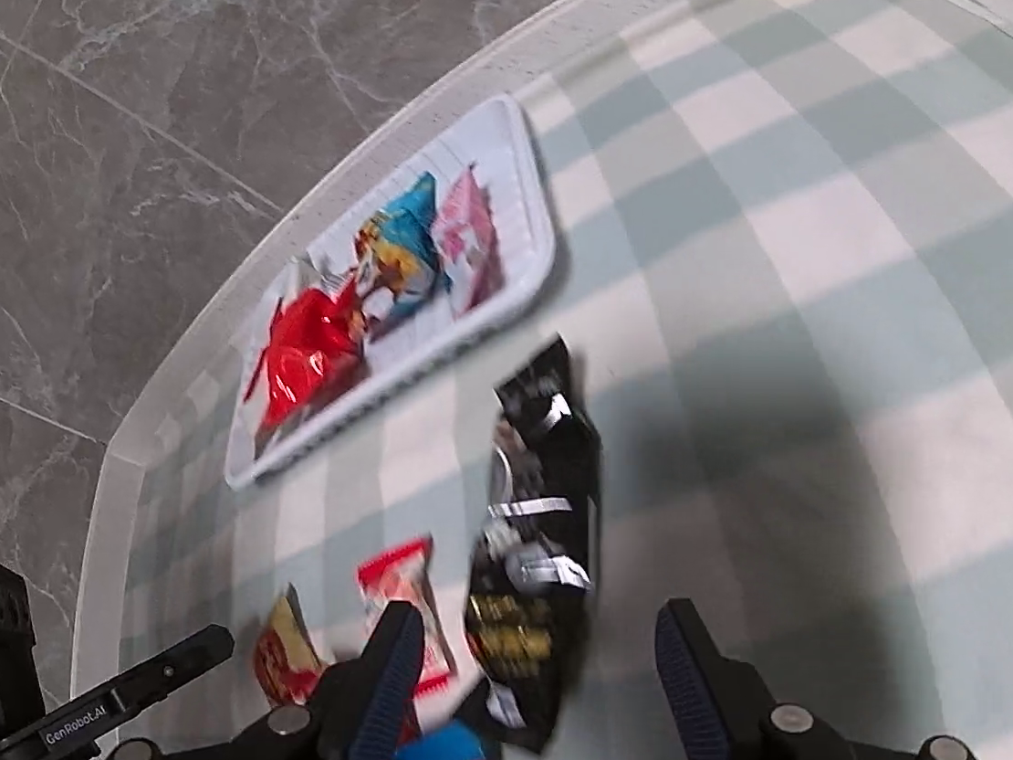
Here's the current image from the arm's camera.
I'm curious how wide the black packet is. [centimetres] Just the number.
=> 4.1
Checking: how far is the tray at (492,139) from the black packet at (533,568) (centimetres)? Just the number.
=> 29.0
I need to know which of the tray and the black packet is farther from the camera.
=> tray
